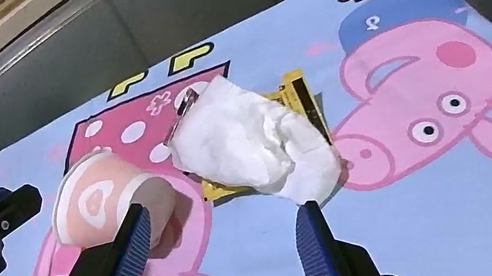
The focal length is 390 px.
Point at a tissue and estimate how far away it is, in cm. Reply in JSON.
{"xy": [255, 144], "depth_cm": 26.6}
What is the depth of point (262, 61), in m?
0.37
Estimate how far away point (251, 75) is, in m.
0.36
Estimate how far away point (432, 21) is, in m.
0.30
